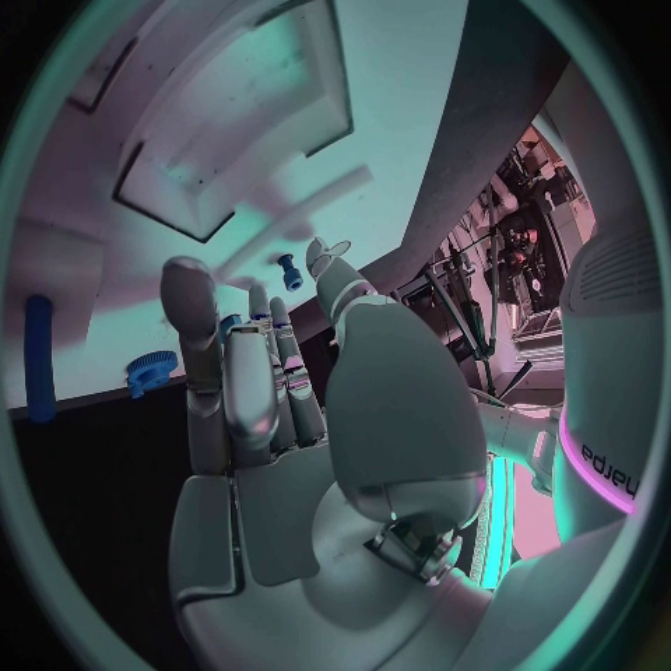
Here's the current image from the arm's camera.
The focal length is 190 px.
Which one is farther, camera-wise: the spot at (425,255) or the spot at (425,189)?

the spot at (425,255)

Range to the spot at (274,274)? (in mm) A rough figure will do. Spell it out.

one hundred forty-seven millimetres

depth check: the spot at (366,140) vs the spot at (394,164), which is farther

the spot at (394,164)

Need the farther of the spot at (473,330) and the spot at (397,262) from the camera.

the spot at (473,330)

